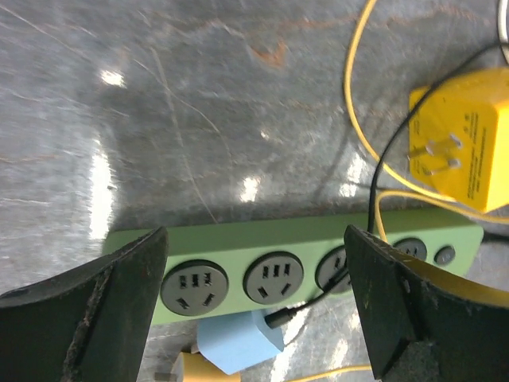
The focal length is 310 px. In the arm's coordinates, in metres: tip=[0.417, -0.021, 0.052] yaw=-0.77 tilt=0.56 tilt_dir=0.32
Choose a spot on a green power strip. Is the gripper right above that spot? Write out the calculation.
Green power strip: pixel (232, 246)
Spot straight below the gripper: (236, 198)
Offset right in the image: about -0.009 m
Offset up in the image: about -0.018 m
Image right, in the arm's axes = (cos(yaw), sin(yaw)) = (cos(-0.77), sin(-0.77)) = (0.718, -0.696)
Image up, in the arm's axes = (-sin(yaw), cos(yaw)) = (0.696, 0.718)
Move = offset right * image right + offset up * image up = -0.009 * (0.718, -0.696) + (-0.018) * (0.696, 0.718) = (-0.019, -0.007) m
Target = tip + move = (0.417, -0.021) + (-0.019, -0.007) = (0.398, -0.028) m
Distance to move = sqrt((-0.019)^2 + (-0.007)^2) = 0.02025 m
Lined up (within 0.02 m)? 0.02025 >= 0.02, so no
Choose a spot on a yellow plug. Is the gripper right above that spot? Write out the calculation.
Yellow plug: pixel (458, 154)
Spot straight below the gripper: (236, 198)
Offset right in the image: about 0.115 m
Offset up in the image: about 0.028 m
Image right, in the arm's axes = (cos(yaw), sin(yaw)) = (cos(-0.77), sin(-0.77)) = (0.718, -0.696)
Image up, in the arm's axes = (-sin(yaw), cos(yaw)) = (0.696, 0.718)
Move = offset right * image right + offset up * image up = 0.115 * (0.718, -0.696) + 0.028 * (0.696, 0.718) = (0.102, -0.060) m
Target = tip + move = (0.417, -0.021) + (0.102, -0.060) = (0.519, -0.081) m
Distance to move = sqrt(0.102^2 + (-0.060)^2) = 0.118 m
Lined up (within 0.02 m)? 0.118 >= 0.02, so no
